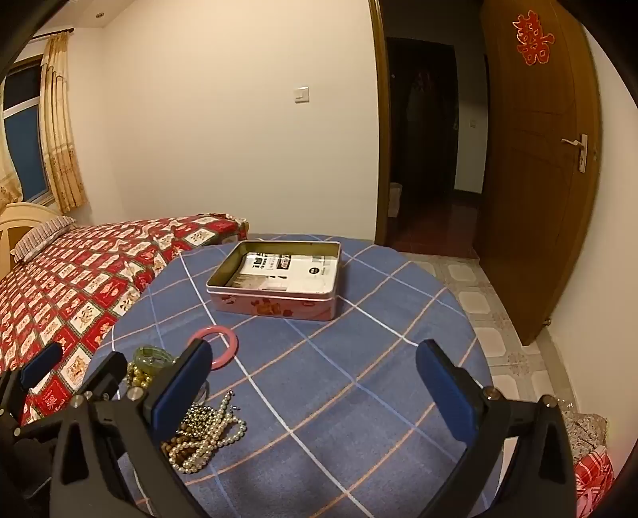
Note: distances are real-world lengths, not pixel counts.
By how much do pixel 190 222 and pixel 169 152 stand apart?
124.8 cm

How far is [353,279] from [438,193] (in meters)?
2.941

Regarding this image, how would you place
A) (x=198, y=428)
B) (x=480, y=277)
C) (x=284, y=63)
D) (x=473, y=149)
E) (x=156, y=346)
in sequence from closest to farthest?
(x=198, y=428)
(x=156, y=346)
(x=284, y=63)
(x=480, y=277)
(x=473, y=149)

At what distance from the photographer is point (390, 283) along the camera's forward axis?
0.391 metres

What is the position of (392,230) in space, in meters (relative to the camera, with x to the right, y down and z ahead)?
(0.676, -0.348, 1.942)

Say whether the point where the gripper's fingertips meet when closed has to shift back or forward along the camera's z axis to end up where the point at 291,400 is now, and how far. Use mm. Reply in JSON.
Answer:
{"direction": "forward", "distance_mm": 111}

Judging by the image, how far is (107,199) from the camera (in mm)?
1656

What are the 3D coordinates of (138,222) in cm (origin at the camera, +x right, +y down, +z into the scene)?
(-77.9, -22.6, 88.6)

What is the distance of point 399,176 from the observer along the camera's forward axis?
8.819ft

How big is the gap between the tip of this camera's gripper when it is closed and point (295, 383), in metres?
0.160

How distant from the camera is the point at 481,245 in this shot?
1.454m

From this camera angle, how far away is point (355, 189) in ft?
4.690

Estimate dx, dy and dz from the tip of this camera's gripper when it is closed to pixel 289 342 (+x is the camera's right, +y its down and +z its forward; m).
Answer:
(-0.031, 0.056, 0.184)

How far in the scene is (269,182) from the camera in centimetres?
150.6

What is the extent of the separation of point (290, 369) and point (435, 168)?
3067 millimetres

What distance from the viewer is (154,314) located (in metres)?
0.359

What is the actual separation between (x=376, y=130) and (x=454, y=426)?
1.457 m

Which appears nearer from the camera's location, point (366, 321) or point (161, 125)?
point (366, 321)

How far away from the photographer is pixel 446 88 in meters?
1.920

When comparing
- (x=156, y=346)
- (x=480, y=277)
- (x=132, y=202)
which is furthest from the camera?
(x=132, y=202)

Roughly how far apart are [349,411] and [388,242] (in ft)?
5.532

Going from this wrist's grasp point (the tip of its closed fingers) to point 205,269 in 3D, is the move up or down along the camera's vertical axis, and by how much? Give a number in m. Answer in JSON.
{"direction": "up", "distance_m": 0.043}

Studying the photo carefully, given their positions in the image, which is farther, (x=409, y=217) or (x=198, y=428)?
(x=409, y=217)

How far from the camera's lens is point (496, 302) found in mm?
1111

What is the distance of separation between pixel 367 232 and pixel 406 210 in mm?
992

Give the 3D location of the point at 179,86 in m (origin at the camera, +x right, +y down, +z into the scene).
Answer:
(-0.938, -1.314, 1.160)

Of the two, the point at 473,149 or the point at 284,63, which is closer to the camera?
the point at 284,63
